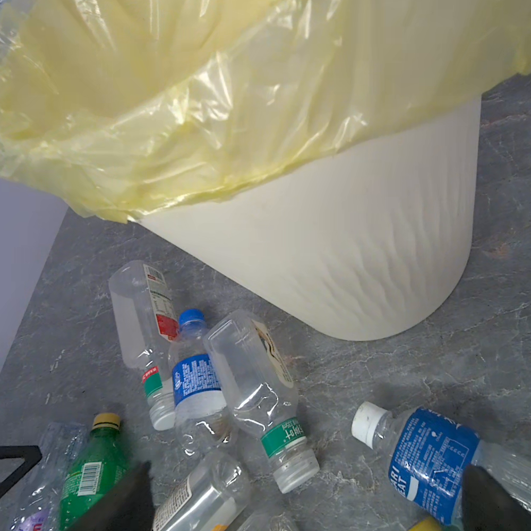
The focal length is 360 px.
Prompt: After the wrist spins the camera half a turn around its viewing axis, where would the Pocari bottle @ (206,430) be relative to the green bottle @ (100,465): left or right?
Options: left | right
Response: left

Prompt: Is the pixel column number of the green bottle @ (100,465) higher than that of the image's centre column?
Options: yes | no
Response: no

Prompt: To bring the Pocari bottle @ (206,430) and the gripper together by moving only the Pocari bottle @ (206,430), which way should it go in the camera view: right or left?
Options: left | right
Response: right

